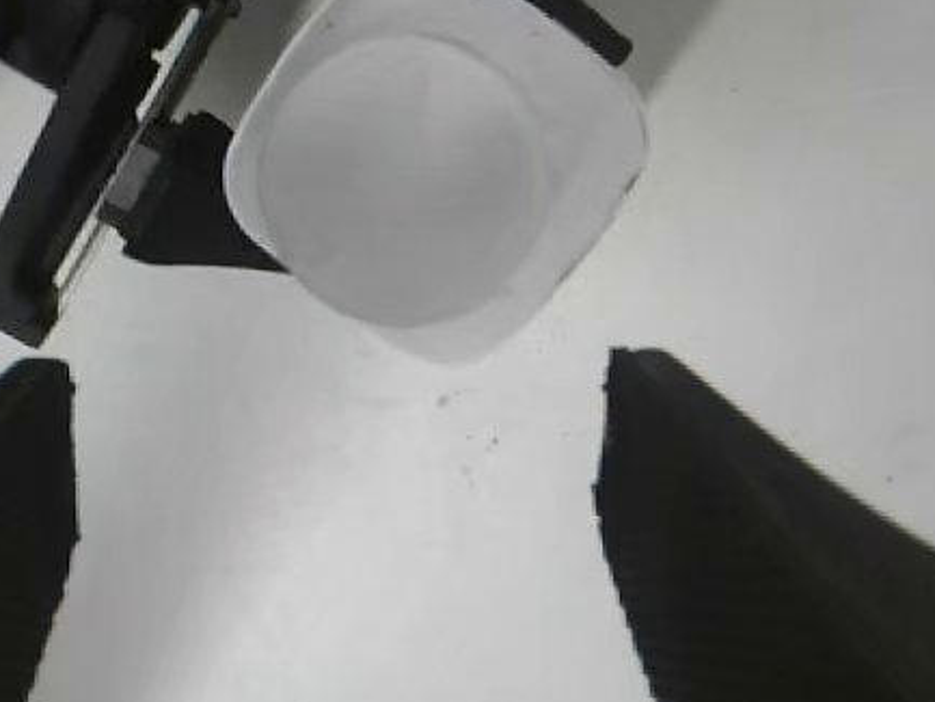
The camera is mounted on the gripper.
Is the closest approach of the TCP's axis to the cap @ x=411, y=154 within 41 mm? Yes
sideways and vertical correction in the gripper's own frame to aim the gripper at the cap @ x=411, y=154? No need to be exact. Right 1 cm, up 2 cm
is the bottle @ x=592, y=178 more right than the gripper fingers Yes
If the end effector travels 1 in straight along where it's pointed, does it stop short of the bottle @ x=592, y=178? Yes
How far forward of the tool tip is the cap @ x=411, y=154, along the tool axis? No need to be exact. 4 cm
